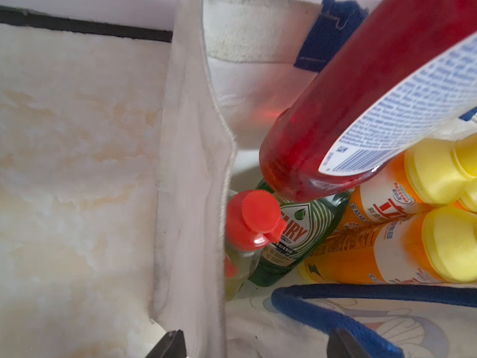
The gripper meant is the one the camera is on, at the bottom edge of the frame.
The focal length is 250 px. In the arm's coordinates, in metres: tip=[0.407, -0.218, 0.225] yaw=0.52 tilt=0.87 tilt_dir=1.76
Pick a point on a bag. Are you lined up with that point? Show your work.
Bag: at (246, 42)
Spot straight below the gripper: (185, 315)
Gap right in the image ≈ -0.008 m, ignoring height (the point only appears right of the landing spot because of the viewpoint)
Gap up in the image ≈ 0.129 m
Image right, in the arm's axes = (cos(yaw), sin(yaw)) = (cos(0.52), sin(0.52)) = (0.868, 0.497)
Image up, in the arm's axes = (-sin(yaw), cos(yaw)) = (-0.497, 0.868)
Move = gap right × image right + gap up × image up = -0.008 × (0.868, 0.497) + 0.129 × (-0.497, 0.868) = (-0.071, 0.108) m
Goal = tip + move = (0.407, -0.218) + (-0.071, 0.108) = (0.336, -0.110) m
Distance to move = √((-0.071)² + 0.108²) = 0.129 m
Lined up (within 0.02 m)? 0.129 ≥ 0.02, so no
